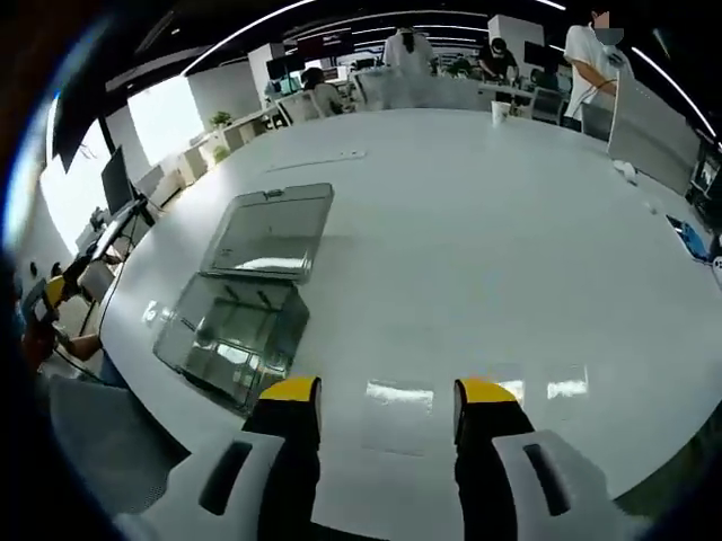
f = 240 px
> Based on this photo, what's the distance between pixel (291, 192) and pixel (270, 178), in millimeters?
316 mm
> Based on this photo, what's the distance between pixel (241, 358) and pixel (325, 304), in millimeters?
106 mm
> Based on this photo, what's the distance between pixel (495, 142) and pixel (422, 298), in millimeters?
525 mm
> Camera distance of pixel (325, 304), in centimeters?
23.3 cm
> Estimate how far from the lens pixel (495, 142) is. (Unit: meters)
0.493 m
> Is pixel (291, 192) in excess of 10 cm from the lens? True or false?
true
